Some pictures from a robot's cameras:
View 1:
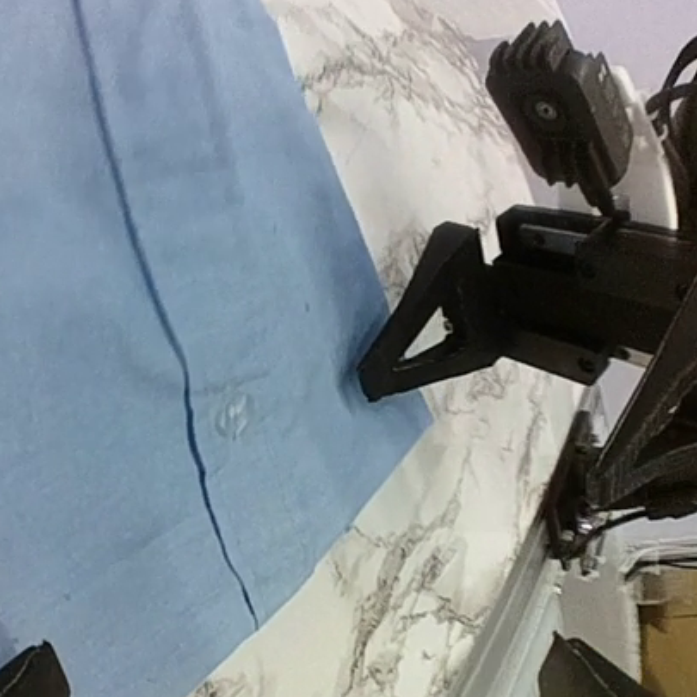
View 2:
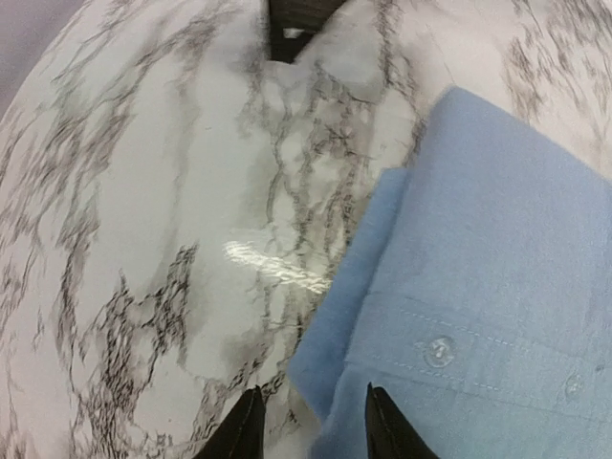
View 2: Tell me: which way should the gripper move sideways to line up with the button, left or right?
Right
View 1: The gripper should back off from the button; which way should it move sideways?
Right
